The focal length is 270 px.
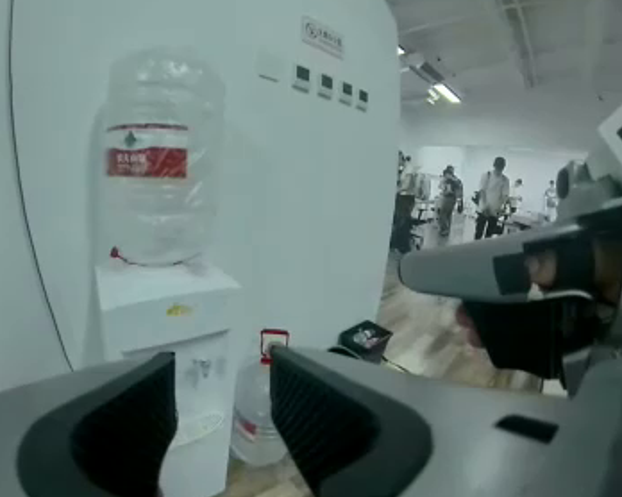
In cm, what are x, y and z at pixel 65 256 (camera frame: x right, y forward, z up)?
(-57.3, 46.9, -3.6)

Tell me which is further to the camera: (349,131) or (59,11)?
(349,131)

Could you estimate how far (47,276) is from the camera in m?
0.444

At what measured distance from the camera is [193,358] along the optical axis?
556 mm

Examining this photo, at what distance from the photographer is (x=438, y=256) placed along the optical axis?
16.6 centimetres

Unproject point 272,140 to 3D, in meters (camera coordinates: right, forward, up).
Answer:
(-0.117, 0.859, 0.363)

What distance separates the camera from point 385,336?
150.9cm

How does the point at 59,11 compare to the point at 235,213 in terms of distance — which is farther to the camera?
the point at 235,213

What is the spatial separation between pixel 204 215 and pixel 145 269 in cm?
17.7

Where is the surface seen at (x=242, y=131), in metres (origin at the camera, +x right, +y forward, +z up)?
(-0.199, 0.764, 0.363)

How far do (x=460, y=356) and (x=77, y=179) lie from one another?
2.244 metres

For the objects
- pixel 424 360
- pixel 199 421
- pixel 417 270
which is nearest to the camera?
pixel 417 270

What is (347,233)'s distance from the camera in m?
1.308

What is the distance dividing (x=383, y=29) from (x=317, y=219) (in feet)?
3.675

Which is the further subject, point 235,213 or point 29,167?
point 235,213

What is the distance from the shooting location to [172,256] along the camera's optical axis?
490 mm

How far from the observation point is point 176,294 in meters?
0.465

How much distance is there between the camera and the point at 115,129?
371 millimetres

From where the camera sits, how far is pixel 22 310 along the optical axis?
0.410 m

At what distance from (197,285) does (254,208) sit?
0.417 metres

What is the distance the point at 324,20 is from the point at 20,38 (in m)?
1.071

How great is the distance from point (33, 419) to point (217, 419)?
2.387ft

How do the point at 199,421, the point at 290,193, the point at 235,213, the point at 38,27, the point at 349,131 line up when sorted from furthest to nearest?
the point at 349,131 → the point at 290,193 → the point at 235,213 → the point at 199,421 → the point at 38,27
